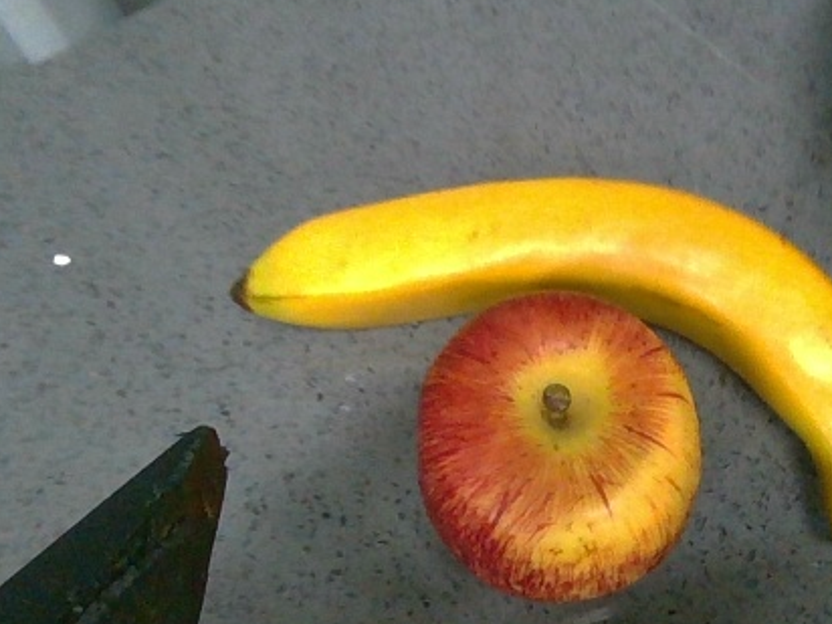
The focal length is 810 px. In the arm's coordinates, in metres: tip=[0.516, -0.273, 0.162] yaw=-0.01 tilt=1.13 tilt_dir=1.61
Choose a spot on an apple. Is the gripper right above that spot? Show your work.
Apple: pixel (558, 449)
Going straight down, the gripper lands at: (544, 596)
Gap right in the picture ≈ 0.004 m
Gap up in the picture ≈ 0.027 m
Picture right, in the arm's axes = (cos(yaw), sin(yaw)) = (cos(-0.01), sin(-0.01)) = (1.000, -0.010)
Picture up, in the arm's axes = (-sin(yaw), cos(yaw)) = (0.010, 1.000)
Move = gap right · picture right + gap up · picture up = 0.004 · (1.000, -0.010) + 0.027 · (0.010, 1.000) = (0.004, 0.027) m
Goal = tip + move = (0.516, -0.273) + (0.004, 0.027) = (0.520, -0.246) m
Distance to move = √(0.004² + 0.027²) = 0.027 m
Lined up (within 0.02 m)? 0.027 ≥ 0.02, so no
